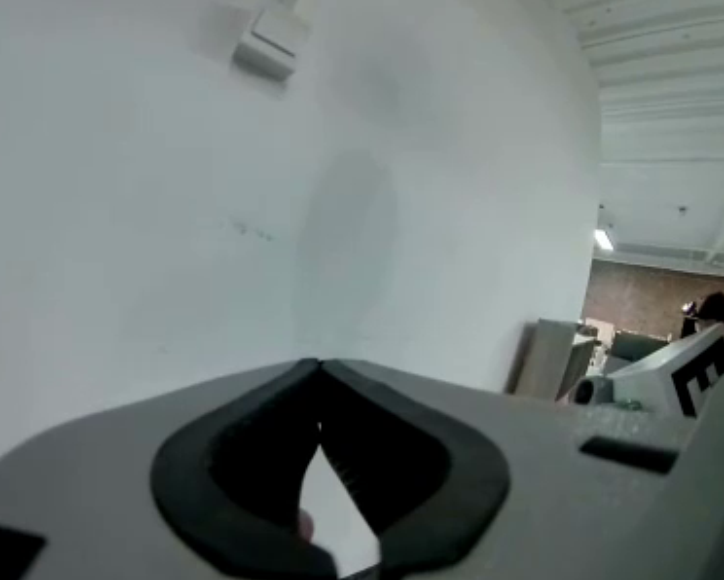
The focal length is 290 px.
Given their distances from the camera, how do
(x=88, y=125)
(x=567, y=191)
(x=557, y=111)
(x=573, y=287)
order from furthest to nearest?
1. (x=573, y=287)
2. (x=567, y=191)
3. (x=557, y=111)
4. (x=88, y=125)

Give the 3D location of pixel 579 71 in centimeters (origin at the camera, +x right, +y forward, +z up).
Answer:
(130.2, 120.6, 115.3)

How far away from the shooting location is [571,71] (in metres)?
1.115

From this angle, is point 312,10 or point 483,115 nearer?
point 312,10

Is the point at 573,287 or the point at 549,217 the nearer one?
the point at 549,217

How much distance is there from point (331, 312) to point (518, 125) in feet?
2.669

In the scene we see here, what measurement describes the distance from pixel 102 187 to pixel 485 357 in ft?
3.243

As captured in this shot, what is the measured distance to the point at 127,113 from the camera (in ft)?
0.793

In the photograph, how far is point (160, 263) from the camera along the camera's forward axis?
0.320m

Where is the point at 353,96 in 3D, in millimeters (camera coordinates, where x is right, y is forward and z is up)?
(-8, 421, 321)

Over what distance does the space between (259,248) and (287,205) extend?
0.075 meters

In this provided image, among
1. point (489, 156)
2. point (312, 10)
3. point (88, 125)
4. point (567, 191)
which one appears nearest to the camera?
point (88, 125)

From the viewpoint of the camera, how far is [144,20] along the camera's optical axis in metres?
0.208

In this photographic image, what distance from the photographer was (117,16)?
7.28 inches

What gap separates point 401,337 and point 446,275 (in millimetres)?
178

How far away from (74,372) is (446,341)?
72.7cm

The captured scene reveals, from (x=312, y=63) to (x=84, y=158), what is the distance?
355 millimetres

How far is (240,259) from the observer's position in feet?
1.257

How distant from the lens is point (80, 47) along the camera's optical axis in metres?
0.175

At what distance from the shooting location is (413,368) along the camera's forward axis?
677 millimetres

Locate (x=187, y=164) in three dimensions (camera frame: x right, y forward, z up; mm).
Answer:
(-220, 306, 152)

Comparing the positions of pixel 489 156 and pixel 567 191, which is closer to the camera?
pixel 489 156

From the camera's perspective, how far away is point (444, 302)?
693 millimetres
